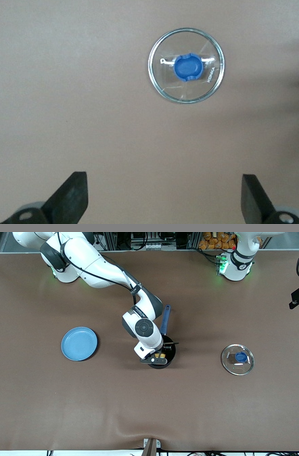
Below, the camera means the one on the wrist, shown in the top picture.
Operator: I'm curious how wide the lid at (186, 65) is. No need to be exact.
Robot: 17 centimetres
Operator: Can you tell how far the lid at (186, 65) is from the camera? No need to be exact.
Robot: 54 centimetres
